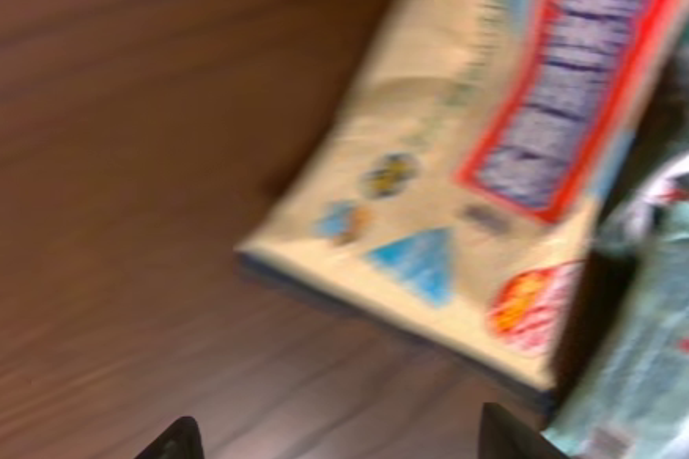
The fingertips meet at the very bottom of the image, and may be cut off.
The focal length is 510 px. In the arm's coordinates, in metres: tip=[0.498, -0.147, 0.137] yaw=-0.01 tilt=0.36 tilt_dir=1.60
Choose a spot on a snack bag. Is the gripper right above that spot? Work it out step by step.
Snack bag: pixel (433, 220)
Spot straight below the gripper: (334, 322)
Gap right in the image ≈ 0.036 m
Gap up in the image ≈ 0.045 m
Image right, in the arm's axes = (cos(yaw), sin(yaw)) = (cos(-0.01), sin(-0.01)) = (1.000, -0.010)
Image up, in the arm's axes = (-sin(yaw), cos(yaw)) = (0.010, 1.000)
Move = gap right × image right + gap up × image up = 0.036 × (1.000, -0.010) + 0.045 × (0.010, 1.000) = (0.036, 0.045) m
Goal = tip + move = (0.498, -0.147) + (0.036, 0.045) = (0.534, -0.102) m
Length of the move = √(0.036² + 0.045²) = 0.058 m
Lined up (within 0.02 m)? 0.058 ≥ 0.02, so no
